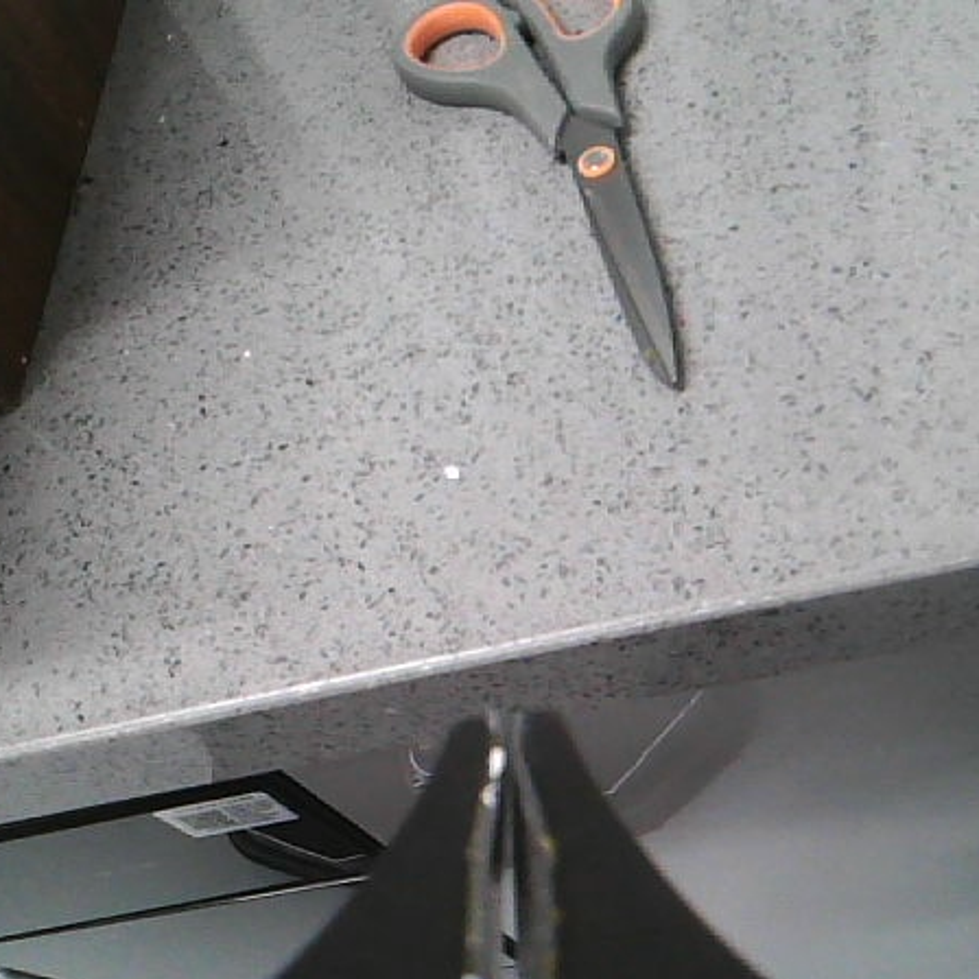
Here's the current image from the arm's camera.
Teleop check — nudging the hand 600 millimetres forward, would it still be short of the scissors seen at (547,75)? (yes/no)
no
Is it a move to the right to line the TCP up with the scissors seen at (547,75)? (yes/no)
yes
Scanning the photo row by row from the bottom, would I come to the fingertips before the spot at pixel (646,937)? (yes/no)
no
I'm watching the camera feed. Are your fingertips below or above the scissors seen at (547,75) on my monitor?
below
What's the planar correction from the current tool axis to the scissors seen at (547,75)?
17 millimetres to the right, 78 millimetres up
